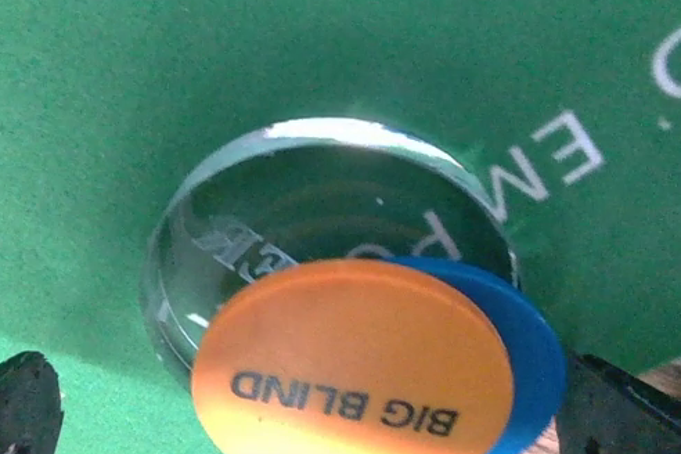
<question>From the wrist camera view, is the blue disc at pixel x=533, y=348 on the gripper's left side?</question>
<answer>no</answer>
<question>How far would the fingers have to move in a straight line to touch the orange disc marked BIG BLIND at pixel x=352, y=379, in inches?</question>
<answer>approximately 0.7 in</answer>
